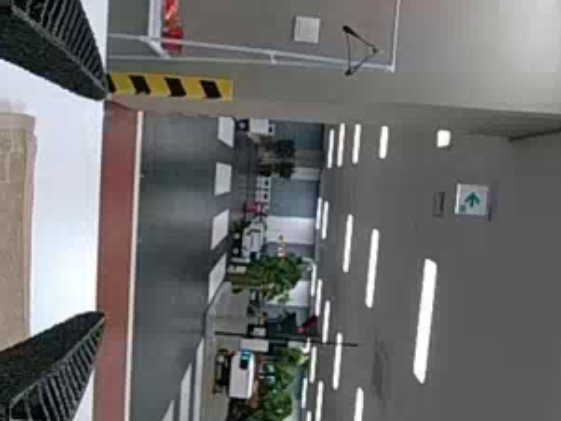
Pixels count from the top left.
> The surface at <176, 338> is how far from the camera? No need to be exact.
469 centimetres or so.
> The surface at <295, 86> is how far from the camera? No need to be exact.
Maybe 207 centimetres.
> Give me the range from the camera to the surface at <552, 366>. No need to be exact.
It's roughly 231 centimetres from the lens.
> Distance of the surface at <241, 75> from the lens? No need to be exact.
Maybe 206 centimetres.
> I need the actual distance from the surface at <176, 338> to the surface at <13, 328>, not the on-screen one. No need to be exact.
Somewhere around 457 centimetres.
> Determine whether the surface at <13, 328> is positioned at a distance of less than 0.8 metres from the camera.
yes
